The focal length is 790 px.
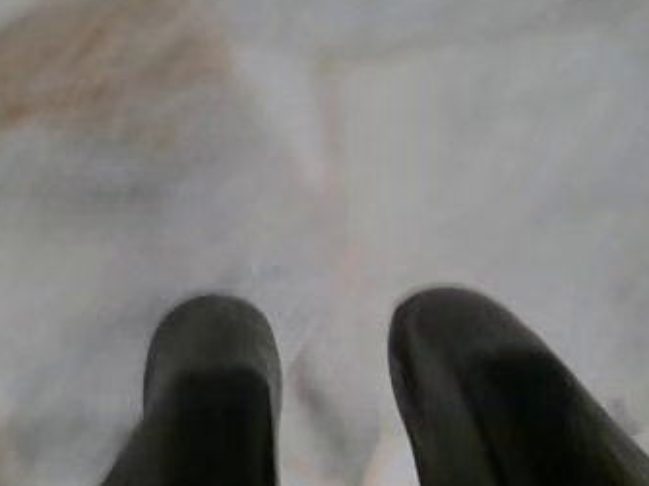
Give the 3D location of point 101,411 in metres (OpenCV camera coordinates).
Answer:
(-0.184, 0.140, 0.623)

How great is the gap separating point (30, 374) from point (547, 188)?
18.24 inches

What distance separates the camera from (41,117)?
2.108 feet

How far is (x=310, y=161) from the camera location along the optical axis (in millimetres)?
667

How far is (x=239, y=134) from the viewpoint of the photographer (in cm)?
66.2

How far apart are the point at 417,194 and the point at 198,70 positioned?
0.212 m

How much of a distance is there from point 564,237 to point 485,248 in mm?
69

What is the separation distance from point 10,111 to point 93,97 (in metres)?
0.072

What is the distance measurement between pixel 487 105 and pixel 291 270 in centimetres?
22.0

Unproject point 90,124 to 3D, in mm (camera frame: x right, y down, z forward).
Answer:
(-198, -99, 647)

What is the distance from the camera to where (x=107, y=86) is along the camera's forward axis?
0.652m

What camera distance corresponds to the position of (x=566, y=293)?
26.94 inches

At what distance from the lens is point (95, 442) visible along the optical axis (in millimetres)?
620

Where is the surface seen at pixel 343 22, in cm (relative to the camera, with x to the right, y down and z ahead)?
(1.4, -18.7, 68.5)

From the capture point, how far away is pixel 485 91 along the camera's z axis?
27.54 inches

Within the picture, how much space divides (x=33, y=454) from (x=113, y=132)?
0.908 ft

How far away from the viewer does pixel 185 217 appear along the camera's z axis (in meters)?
0.649

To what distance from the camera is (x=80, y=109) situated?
0.647 metres
